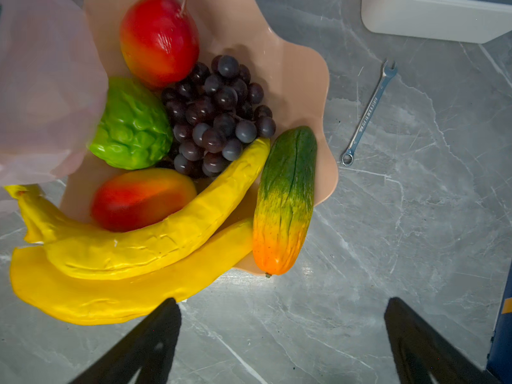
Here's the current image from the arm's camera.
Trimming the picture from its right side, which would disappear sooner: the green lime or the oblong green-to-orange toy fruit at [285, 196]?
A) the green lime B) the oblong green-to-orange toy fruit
B
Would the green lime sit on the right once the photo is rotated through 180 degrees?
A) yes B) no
A
